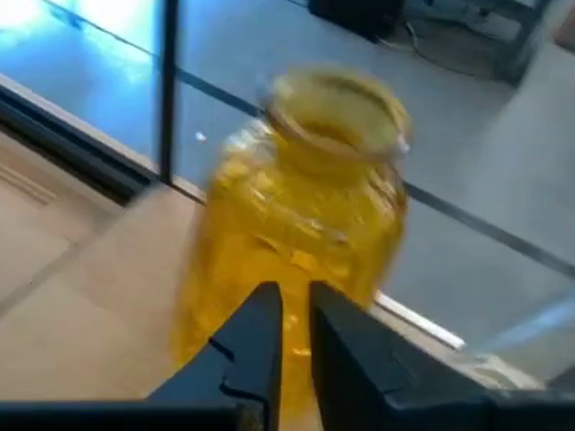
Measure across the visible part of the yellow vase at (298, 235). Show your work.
Real size ≈ 5.4 cm
Edges: (206, 196), (384, 272)
Size in the image = sqrt((384 - 206)^2 + (272 - 196)^2) = 194 px
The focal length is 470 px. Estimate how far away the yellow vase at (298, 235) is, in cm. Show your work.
Depth = focal length * real size / size in the image = 470 * 5.4 / 194 = 13.1 cm
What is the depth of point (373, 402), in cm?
6.2
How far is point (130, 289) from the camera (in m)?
0.197
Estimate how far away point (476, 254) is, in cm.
156.2
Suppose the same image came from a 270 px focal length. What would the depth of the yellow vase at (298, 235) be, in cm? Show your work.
Depth = focal length * real size / size in the image = 270 * 5.4 / 194 = 7.5 cm
